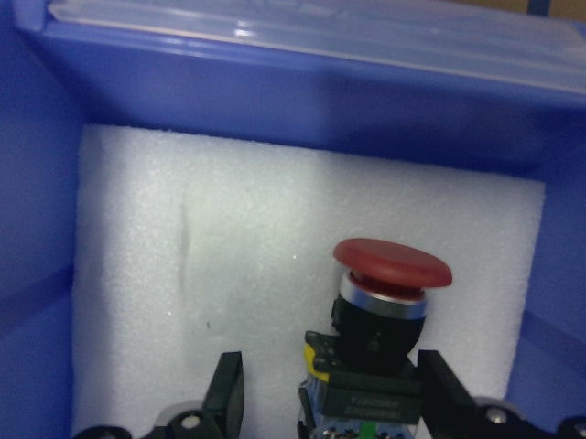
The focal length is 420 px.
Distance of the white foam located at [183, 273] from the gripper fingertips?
0.066 m

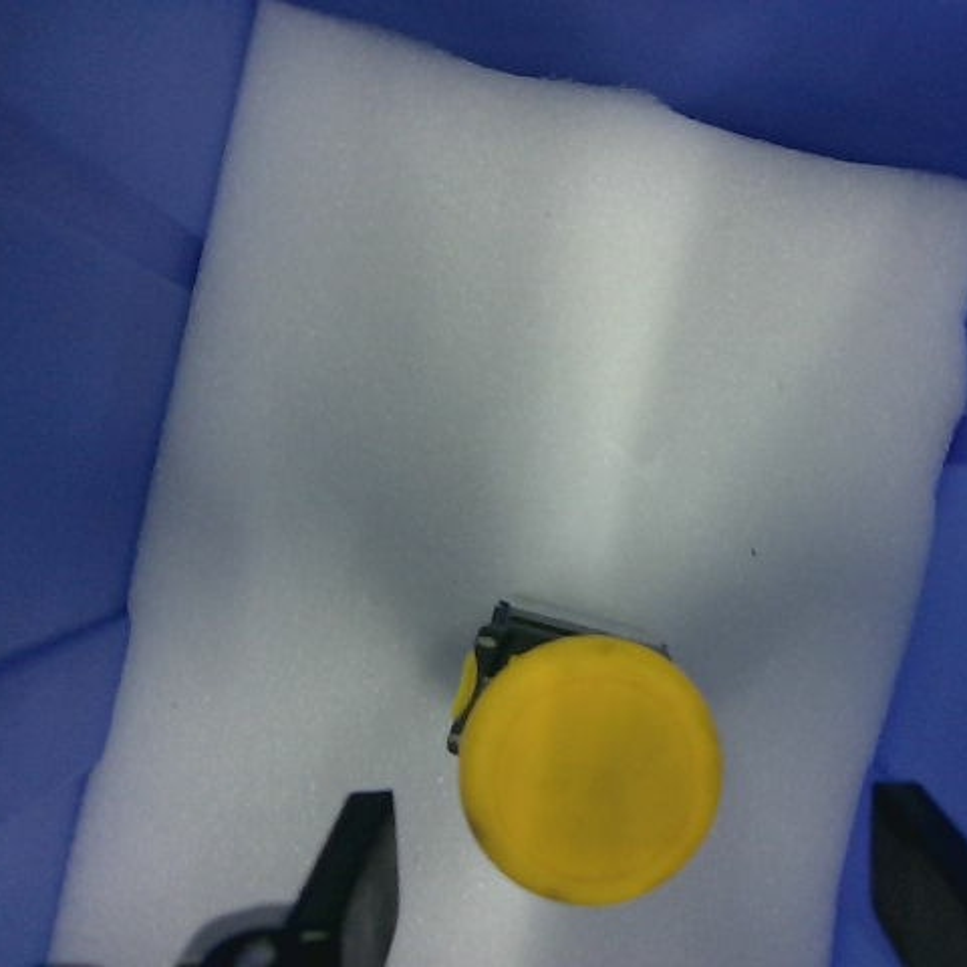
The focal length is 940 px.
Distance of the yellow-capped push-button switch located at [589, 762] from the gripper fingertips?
0.031 m

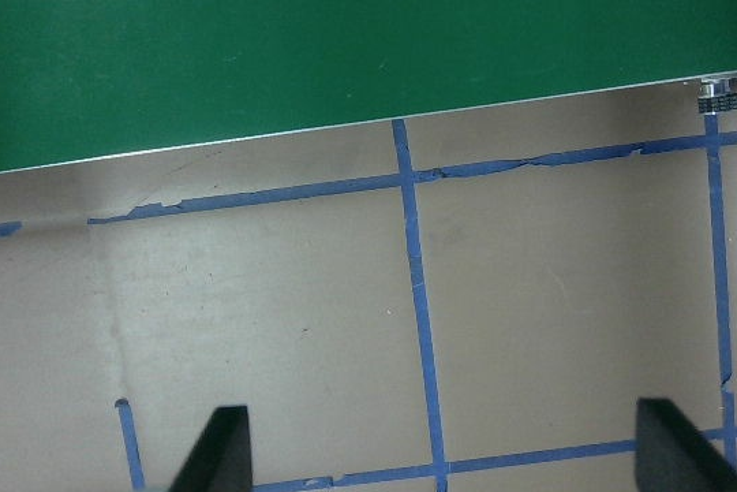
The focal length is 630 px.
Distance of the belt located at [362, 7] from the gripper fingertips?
0.303 m

